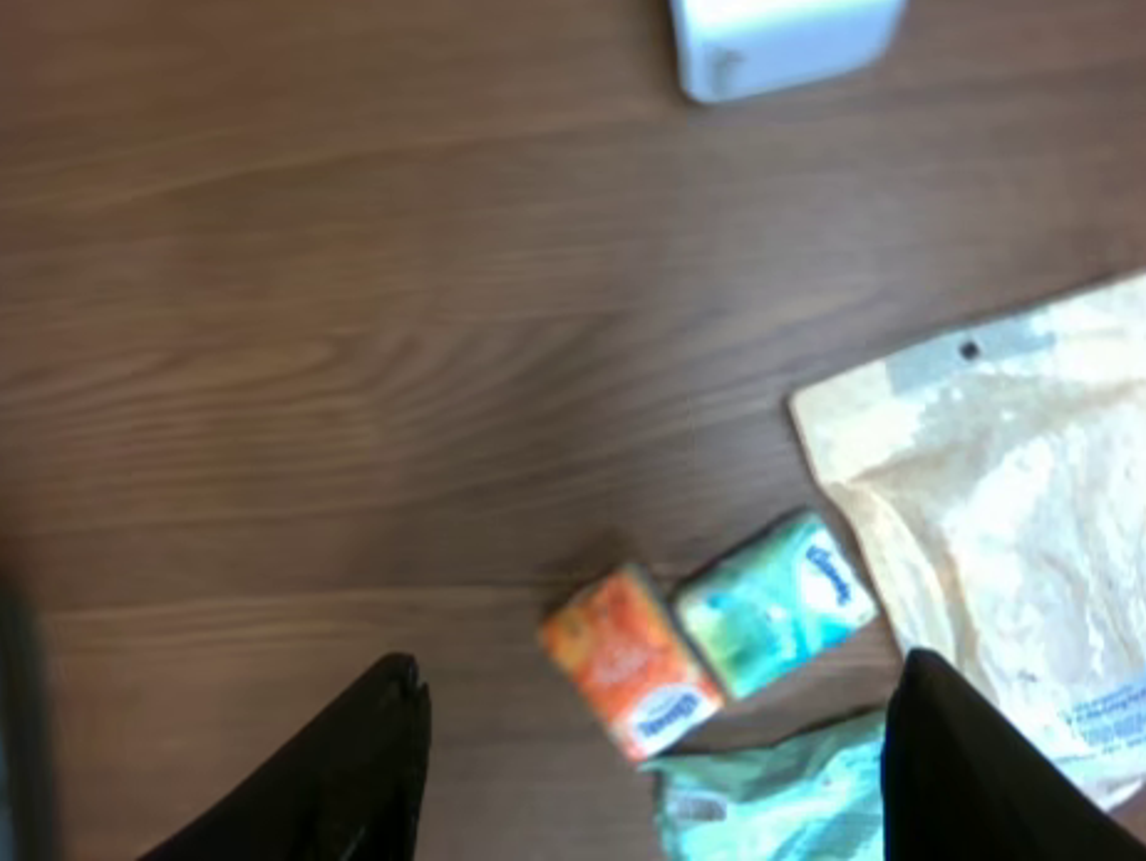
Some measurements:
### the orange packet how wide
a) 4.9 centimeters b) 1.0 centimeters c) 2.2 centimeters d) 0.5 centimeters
a

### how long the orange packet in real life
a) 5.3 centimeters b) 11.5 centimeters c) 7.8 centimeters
c

